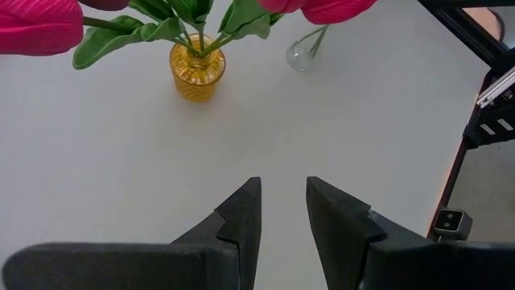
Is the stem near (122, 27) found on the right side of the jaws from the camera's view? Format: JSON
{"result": false}

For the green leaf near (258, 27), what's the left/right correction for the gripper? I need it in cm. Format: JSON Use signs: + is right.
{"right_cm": -1.1}

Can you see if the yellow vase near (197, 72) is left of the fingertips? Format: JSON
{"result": true}

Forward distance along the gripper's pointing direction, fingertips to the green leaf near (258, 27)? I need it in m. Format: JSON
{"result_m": 0.101}

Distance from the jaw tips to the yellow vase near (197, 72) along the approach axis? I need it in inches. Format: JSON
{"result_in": 9.8}

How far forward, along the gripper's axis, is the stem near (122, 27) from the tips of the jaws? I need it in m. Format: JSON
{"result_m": 0.072}

